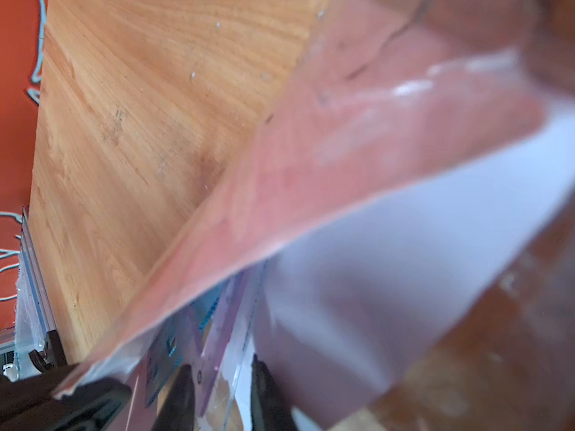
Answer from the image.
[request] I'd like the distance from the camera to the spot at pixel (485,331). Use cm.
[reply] ~8.4 centimeters
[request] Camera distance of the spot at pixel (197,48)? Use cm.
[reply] ~13.7 centimeters
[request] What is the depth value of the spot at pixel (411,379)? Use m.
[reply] ~0.094 meters
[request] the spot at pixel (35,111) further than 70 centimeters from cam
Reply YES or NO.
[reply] NO
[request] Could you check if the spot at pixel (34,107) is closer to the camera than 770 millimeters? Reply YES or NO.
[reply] YES
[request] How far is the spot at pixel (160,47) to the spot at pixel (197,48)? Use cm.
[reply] ~3.6 centimeters
